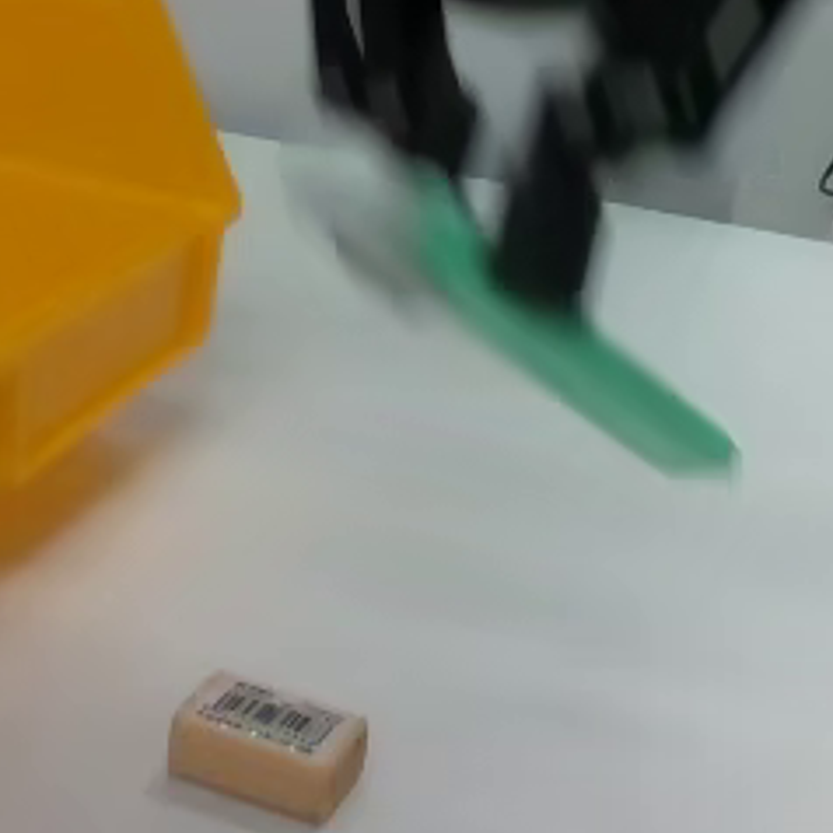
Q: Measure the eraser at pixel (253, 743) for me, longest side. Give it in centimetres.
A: 3.5
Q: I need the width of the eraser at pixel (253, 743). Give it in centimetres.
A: 2.1
